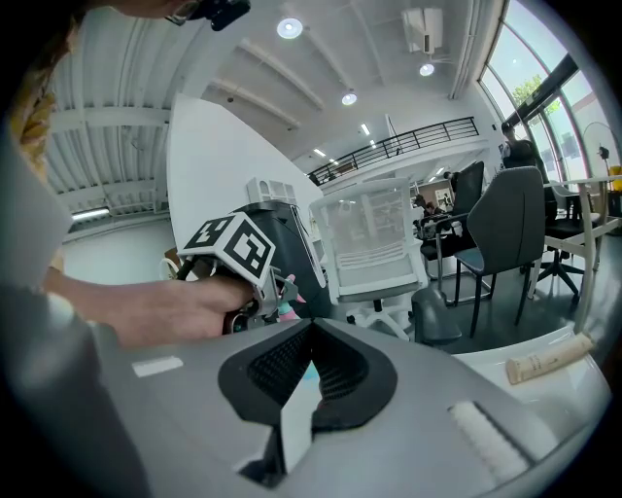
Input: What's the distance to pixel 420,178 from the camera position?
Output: 4.54 meters
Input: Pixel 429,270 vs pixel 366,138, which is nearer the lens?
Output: pixel 429,270
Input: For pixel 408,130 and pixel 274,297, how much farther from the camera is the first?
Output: 3.55 meters
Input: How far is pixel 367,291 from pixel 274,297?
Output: 0.58 meters
